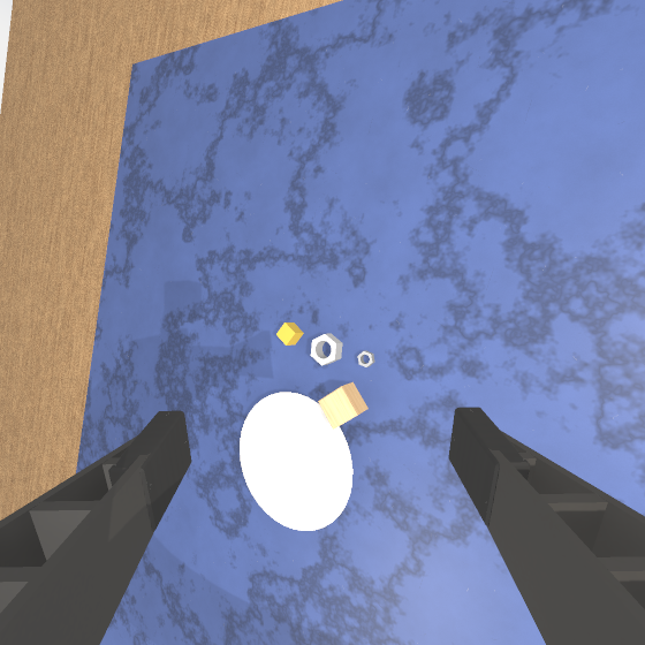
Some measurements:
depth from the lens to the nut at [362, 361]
I'd estimate 36.1 cm.

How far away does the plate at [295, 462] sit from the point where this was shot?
Maybe 40.0 cm.

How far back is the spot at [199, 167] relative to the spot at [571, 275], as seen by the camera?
22.4 cm, approximately.

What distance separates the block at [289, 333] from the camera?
Approximately 38.9 cm.

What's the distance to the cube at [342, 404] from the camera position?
Approximately 33.9 cm.

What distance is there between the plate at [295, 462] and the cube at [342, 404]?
It's about 12.0 cm.

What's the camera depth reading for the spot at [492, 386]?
Roughly 30.4 cm from the viewpoint.

